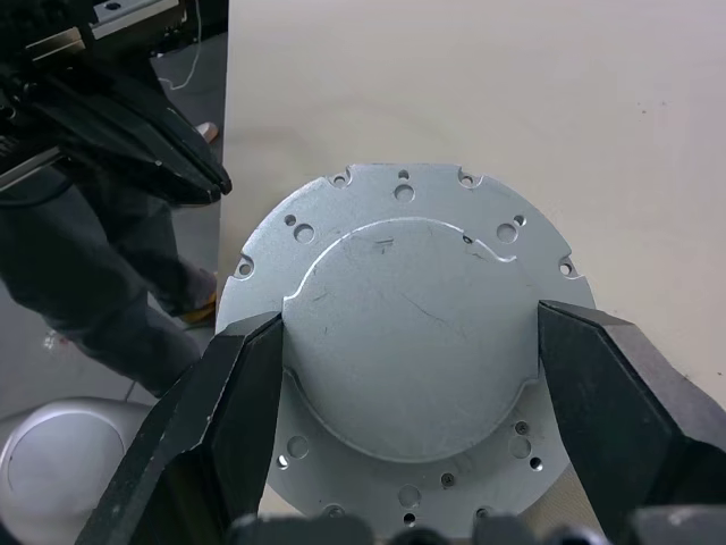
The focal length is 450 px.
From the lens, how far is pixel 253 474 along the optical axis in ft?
0.25

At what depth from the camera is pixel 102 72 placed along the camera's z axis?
0.486ft

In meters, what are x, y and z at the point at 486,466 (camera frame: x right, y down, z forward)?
(0.028, 0.043, 0.097)

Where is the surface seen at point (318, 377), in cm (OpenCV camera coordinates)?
(-0.9, 2.4, 9.7)

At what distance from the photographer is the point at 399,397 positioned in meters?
0.10

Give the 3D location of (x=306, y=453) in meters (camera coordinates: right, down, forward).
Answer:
(-0.011, 0.041, 0.098)

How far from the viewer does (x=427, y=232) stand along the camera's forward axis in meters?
0.10

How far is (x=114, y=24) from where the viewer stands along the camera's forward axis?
15.6 cm

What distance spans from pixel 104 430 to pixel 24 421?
6.1cm

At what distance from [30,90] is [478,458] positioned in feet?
0.56

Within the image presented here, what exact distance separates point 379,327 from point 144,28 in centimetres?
14.9

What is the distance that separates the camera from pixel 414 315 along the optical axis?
0.320 ft

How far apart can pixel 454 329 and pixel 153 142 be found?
108 mm

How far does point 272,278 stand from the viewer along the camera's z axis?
0.341 ft

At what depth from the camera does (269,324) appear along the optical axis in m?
0.09

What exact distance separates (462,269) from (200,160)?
8.8 centimetres

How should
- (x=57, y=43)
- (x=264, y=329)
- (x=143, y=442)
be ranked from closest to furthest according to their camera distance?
1. (x=143, y=442)
2. (x=264, y=329)
3. (x=57, y=43)

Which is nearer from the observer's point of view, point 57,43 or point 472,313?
point 472,313

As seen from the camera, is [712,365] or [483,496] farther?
[712,365]

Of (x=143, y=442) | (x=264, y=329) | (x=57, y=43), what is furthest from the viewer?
(x=57, y=43)

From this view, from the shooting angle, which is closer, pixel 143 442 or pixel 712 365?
pixel 143 442

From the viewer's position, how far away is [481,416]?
0.10 metres

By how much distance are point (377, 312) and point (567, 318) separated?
1.51 inches
